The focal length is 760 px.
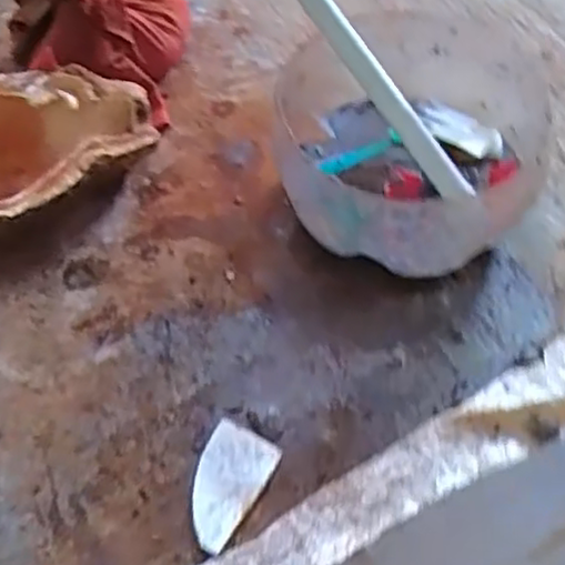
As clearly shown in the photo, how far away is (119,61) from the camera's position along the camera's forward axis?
779 mm

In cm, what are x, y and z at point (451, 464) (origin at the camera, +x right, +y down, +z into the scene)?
(12.6, 13.2, 58.0)

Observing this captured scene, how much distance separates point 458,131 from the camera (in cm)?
71.7

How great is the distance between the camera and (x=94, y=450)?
1.989 feet

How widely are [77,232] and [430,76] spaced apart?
1.201 ft

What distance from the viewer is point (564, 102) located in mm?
774

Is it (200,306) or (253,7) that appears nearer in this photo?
(200,306)

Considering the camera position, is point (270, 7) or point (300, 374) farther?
point (270, 7)

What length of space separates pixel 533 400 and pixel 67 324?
1.264ft

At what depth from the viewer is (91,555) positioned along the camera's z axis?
567 millimetres

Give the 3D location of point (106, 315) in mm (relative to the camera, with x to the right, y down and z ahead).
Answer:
(-147, 24, 674)

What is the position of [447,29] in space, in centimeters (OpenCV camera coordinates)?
(15.5, -23.7, 67.3)

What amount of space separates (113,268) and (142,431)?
156mm

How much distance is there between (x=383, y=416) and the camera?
603 mm

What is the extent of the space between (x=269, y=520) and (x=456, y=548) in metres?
0.145

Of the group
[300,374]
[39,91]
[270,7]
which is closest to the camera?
[300,374]

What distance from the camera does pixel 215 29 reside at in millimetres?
874

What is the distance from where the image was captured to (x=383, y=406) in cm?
60.8

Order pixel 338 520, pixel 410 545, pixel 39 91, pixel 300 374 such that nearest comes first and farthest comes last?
1. pixel 410 545
2. pixel 338 520
3. pixel 300 374
4. pixel 39 91

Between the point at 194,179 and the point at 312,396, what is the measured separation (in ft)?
0.830

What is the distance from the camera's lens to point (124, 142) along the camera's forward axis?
699 mm

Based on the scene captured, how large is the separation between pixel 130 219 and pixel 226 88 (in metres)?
0.195
